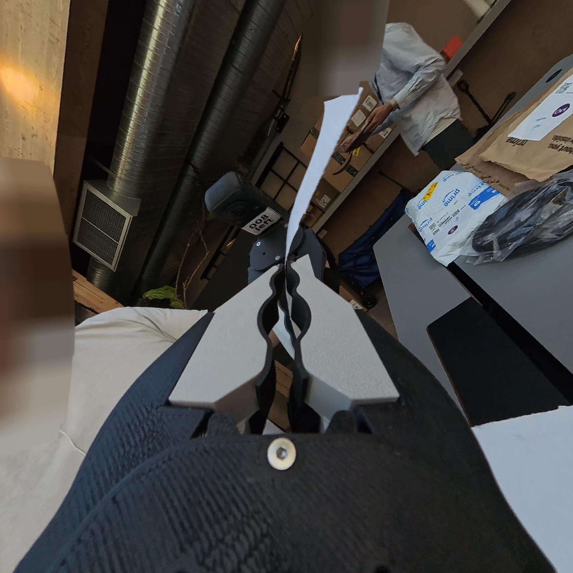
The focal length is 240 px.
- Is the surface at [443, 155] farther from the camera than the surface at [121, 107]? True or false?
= false
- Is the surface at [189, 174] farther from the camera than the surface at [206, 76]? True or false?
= true
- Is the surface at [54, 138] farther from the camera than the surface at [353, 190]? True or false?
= false
